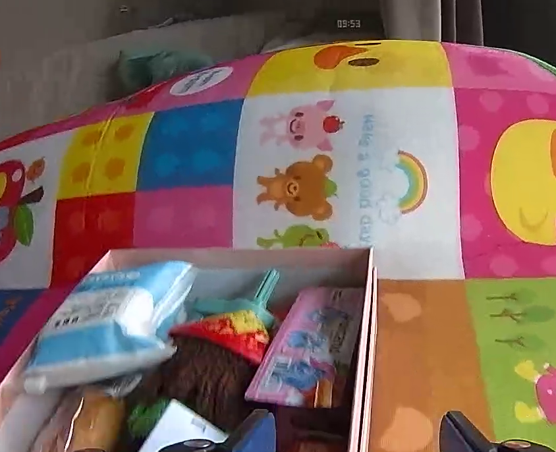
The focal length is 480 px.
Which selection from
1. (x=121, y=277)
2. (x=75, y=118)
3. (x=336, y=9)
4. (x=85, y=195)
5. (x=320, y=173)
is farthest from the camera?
(x=336, y=9)

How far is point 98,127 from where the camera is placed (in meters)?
0.52

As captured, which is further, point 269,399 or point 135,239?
point 135,239

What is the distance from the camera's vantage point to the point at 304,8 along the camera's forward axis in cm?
116.0

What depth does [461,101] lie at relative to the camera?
0.43 metres

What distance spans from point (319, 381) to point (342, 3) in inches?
41.59

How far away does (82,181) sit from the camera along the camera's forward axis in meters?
0.49

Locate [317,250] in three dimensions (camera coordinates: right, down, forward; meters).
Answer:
(0.026, 0.016, 0.324)

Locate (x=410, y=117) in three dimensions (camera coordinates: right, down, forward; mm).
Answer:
(119, -102, 435)

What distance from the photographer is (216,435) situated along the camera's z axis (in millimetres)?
212

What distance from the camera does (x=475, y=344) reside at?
1.053ft

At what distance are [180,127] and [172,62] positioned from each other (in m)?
0.57

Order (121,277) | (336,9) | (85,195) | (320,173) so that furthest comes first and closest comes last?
(336,9)
(85,195)
(320,173)
(121,277)

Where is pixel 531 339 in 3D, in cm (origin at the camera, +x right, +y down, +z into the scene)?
(18.4, 7.9, 31.7)

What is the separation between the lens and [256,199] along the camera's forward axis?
1.468 ft

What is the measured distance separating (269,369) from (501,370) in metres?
0.17

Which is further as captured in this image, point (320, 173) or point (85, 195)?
point (85, 195)

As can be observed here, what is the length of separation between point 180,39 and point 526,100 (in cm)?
87.1

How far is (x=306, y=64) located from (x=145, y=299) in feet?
1.11

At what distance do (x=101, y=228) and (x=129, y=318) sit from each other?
245mm

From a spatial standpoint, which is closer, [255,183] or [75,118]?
[255,183]

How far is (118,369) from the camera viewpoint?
0.24 m

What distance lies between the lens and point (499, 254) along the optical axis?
39.6 cm
